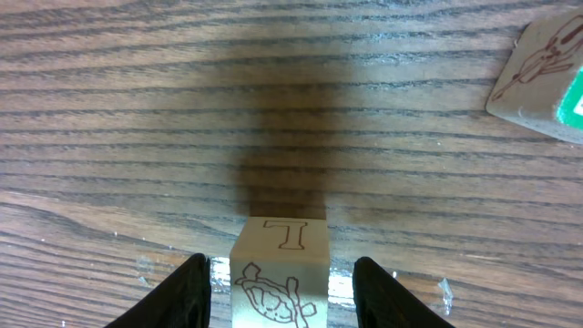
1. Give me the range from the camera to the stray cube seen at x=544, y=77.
around 3.0 in
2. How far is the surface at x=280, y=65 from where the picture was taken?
around 4.0 in
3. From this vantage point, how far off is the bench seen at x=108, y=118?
around 4.4 in
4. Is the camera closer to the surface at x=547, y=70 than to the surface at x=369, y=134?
yes
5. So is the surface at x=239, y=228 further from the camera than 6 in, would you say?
no
